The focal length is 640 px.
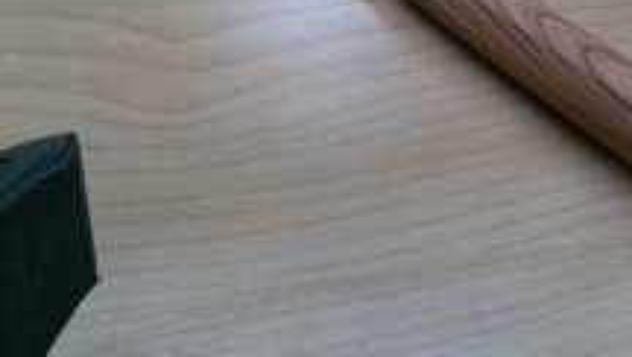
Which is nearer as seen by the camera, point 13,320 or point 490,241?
point 13,320

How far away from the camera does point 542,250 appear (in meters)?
0.138

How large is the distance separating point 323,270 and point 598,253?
6.2 cm

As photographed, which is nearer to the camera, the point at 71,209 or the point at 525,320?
the point at 71,209

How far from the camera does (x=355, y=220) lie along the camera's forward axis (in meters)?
0.137

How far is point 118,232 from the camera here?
0.129 metres

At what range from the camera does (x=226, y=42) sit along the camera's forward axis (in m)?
0.165

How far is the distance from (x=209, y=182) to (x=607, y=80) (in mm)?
97

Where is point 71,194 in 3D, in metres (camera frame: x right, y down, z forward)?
(-0.032, 0.002, 0.084)

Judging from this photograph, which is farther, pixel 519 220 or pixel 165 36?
pixel 165 36

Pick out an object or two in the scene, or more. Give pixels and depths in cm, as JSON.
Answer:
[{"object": "wooden-handled spoon", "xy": [548, 59], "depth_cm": 15.6}]

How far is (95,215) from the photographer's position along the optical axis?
0.431 ft

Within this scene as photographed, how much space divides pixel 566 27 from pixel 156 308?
0.119 meters

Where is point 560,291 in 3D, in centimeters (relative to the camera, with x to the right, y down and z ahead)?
(5.1, 2.4, 13.2)

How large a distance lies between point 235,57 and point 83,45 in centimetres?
3.8

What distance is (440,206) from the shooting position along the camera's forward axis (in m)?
0.142

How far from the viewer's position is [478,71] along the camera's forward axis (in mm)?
171

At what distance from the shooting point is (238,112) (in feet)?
0.498
